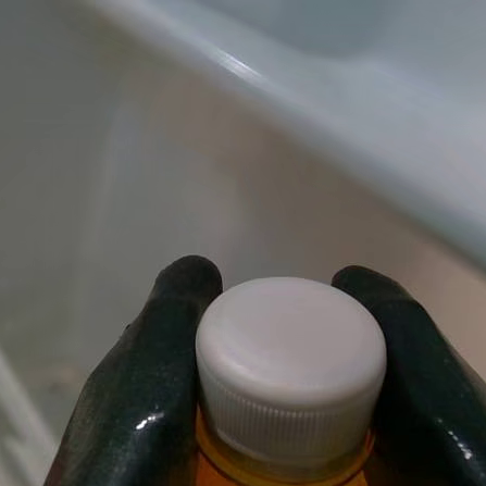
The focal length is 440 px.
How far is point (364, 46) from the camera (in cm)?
13.4
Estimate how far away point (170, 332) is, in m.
0.07
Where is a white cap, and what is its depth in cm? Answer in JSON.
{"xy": [291, 350], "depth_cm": 6.1}
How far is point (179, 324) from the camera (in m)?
0.07
